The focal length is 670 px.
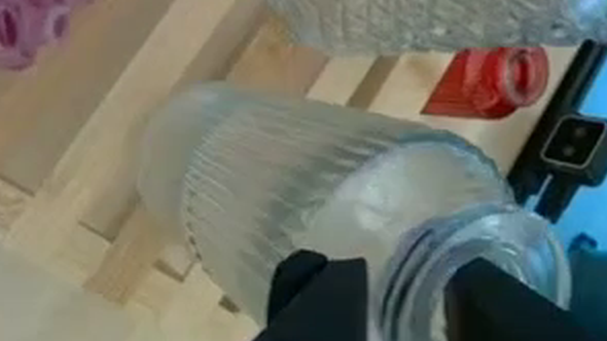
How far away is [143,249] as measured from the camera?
21.2cm

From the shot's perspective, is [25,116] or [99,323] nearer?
[25,116]

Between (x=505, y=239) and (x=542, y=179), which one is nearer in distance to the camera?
(x=505, y=239)

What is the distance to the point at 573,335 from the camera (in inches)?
2.85

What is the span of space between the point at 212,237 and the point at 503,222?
0.073 meters

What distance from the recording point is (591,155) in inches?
18.77

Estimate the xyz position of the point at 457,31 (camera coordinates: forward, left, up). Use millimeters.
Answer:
(164, -39, 35)

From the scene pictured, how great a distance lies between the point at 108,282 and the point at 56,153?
43 millimetres

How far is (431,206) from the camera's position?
121 mm

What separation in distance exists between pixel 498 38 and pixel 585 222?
5.913 ft

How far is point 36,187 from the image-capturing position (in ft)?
0.638

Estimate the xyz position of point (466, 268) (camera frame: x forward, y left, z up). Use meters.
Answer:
(0.095, -0.024, -0.014)

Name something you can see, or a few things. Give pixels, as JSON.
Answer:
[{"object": "clear ribbed vase", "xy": [293, 194]}]

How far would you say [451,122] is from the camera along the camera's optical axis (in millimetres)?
474

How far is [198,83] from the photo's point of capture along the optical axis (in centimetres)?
21.1

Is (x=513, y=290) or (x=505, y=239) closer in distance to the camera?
(x=513, y=290)

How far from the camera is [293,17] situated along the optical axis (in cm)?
21.8
